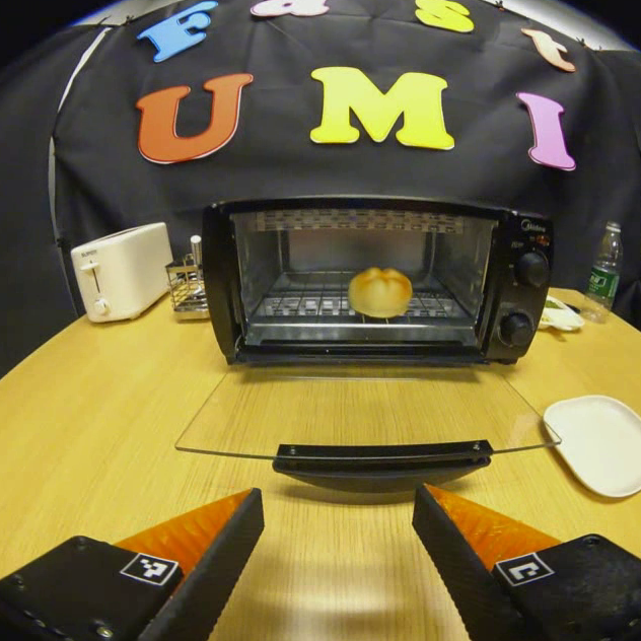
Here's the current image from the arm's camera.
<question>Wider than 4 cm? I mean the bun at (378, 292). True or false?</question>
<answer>True</answer>
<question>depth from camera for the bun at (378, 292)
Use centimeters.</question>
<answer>Roughly 32.0 cm</answer>
